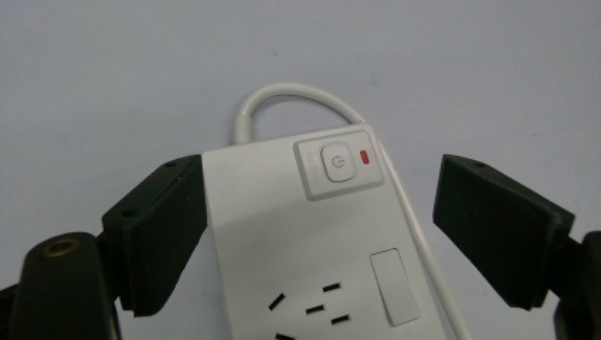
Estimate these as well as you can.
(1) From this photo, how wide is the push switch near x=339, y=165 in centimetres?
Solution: 1.4cm
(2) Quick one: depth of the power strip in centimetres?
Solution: 12.7cm
